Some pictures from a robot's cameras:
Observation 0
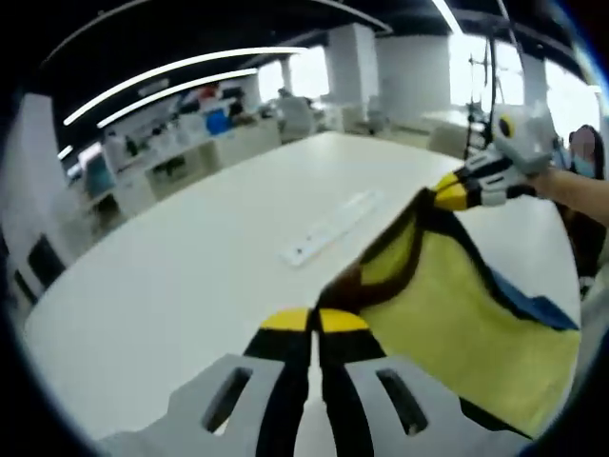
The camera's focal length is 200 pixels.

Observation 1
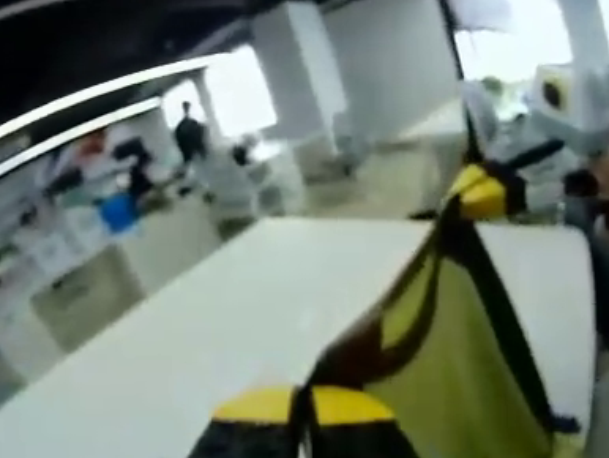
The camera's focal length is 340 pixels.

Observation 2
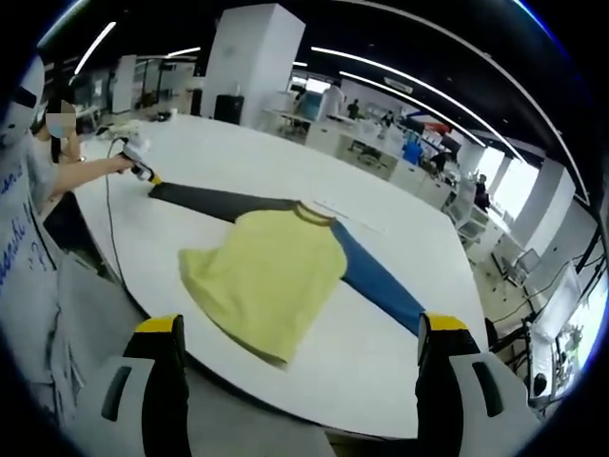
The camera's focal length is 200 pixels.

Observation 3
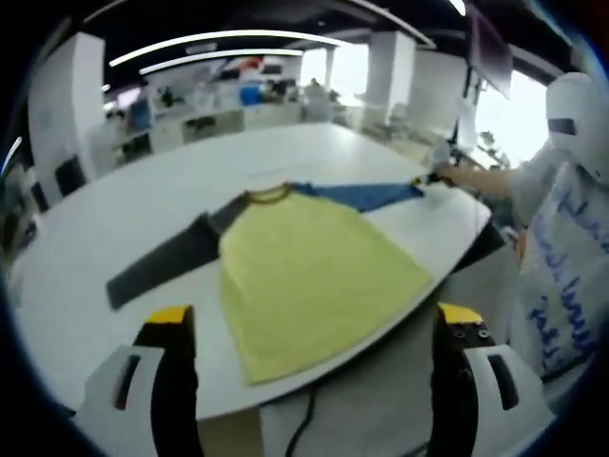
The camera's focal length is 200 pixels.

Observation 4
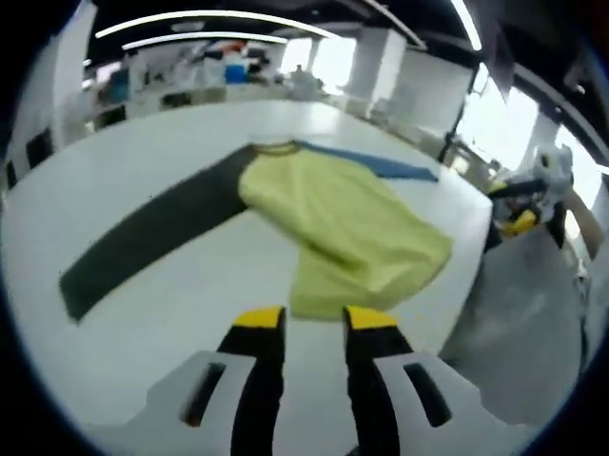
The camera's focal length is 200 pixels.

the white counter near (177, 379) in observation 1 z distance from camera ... 62.6cm
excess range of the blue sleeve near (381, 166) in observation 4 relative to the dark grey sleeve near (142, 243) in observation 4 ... 31.9cm
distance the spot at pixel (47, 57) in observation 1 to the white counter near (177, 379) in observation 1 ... 411.9cm
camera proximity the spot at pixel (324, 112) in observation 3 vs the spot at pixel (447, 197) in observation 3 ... the spot at pixel (447, 197) in observation 3
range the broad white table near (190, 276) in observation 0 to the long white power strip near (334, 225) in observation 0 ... 28.1cm
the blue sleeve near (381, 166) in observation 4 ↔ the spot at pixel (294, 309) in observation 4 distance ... 45.2cm
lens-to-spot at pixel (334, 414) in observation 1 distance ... 8.6cm
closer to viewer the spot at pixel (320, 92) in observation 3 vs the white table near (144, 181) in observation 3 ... the white table near (144, 181) in observation 3
